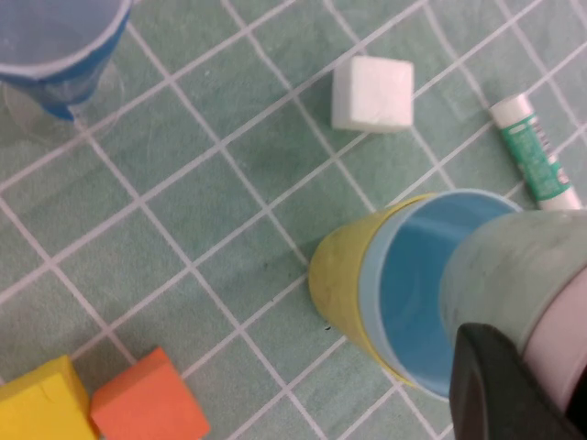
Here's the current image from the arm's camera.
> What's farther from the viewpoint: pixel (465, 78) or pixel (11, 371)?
pixel (465, 78)
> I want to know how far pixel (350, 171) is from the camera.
approximately 31.7 cm
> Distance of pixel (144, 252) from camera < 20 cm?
no
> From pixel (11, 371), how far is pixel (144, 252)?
approximately 8.0 cm
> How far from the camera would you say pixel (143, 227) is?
approximately 28.4 cm
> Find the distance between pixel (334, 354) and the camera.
approximately 30.5 cm
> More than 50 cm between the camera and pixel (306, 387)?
no
